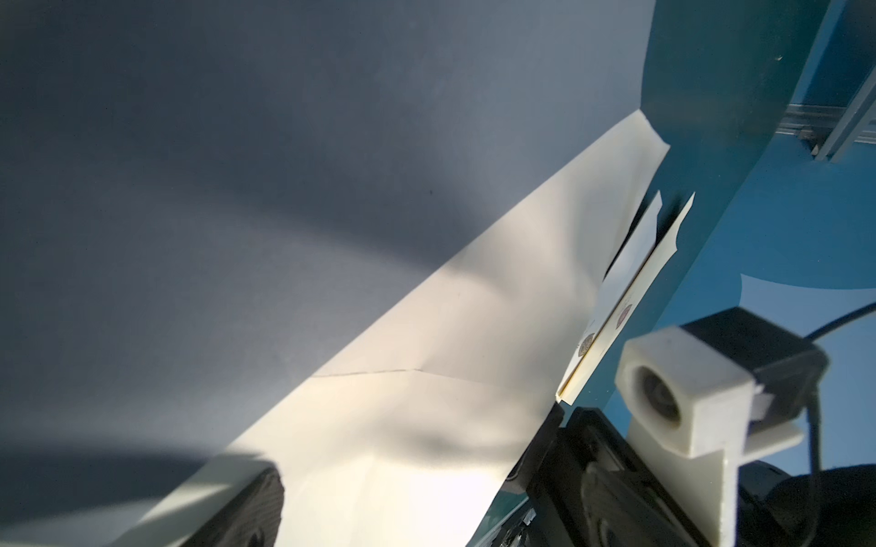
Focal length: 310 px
Please report the distance between the fingertips and the paper @ (393, 441).
[A] 22 mm
[B] 40 mm
-> [B] 40 mm
